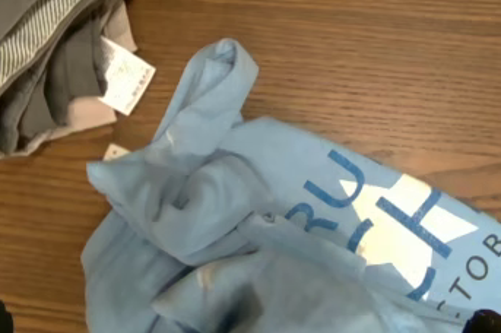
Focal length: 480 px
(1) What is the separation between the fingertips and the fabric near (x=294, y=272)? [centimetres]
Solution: It measures 19.6 cm.
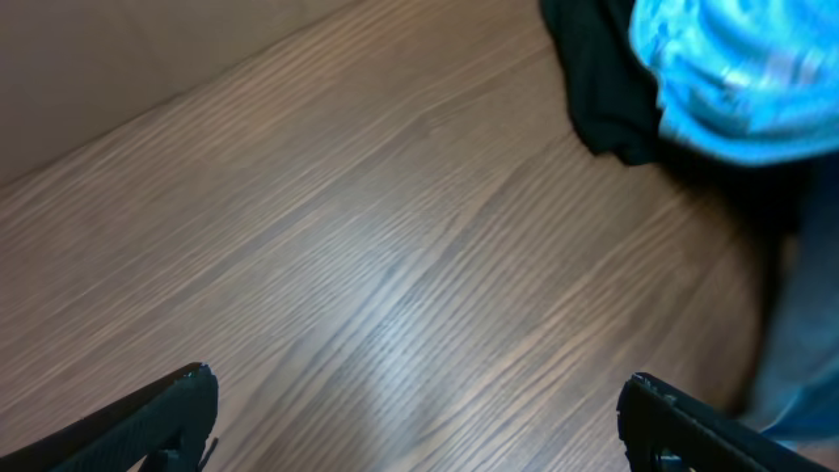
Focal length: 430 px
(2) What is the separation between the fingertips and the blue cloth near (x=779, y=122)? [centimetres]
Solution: It measures 42.5 cm.
